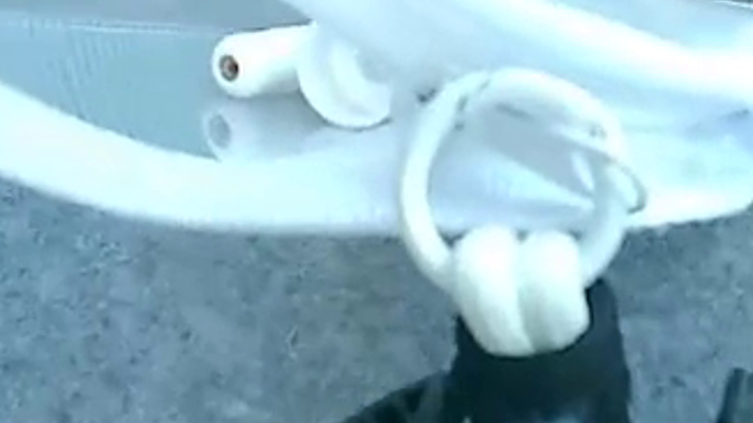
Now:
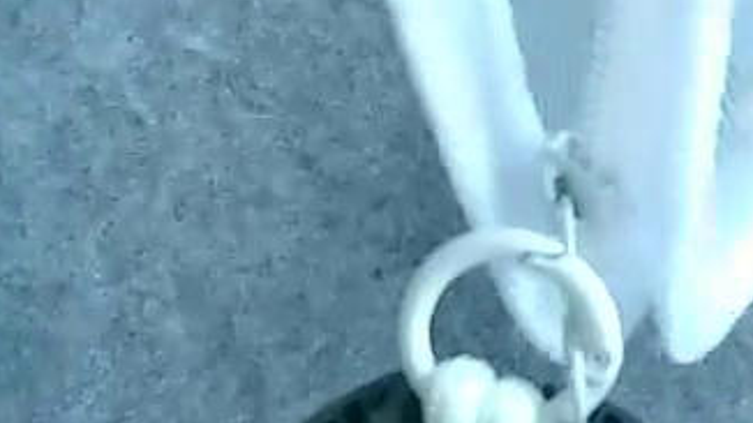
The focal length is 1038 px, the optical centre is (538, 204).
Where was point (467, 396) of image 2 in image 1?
moved
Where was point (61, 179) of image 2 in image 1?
out of view
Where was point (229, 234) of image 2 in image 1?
out of view
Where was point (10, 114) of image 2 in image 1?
out of view
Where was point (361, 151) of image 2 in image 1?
out of view
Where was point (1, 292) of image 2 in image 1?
out of view
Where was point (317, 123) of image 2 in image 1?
out of view
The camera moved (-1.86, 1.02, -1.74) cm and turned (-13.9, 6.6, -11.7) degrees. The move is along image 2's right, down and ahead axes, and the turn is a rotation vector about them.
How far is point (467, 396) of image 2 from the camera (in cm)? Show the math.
Same point in image 1: it moved, so can't triangulate
Depth: about 11.2 cm
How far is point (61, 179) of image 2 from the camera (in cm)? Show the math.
Same point in image 1: out of view, so can't triangulate
Depth: about 24.4 cm
